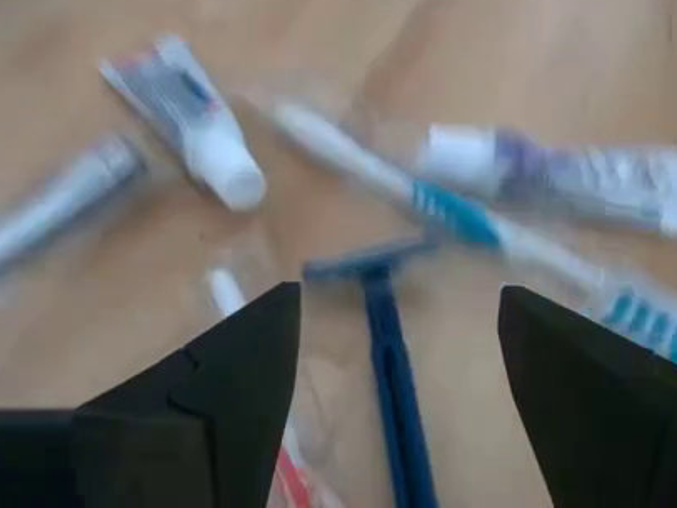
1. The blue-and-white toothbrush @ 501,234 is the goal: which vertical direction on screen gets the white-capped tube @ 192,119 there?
Down
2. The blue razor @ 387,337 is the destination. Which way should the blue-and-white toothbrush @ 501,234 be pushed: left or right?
Left
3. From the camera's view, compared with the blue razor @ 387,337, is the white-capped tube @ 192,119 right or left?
Left
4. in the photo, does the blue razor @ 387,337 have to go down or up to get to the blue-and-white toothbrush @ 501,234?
Up
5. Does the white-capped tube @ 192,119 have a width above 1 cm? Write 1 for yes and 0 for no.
1
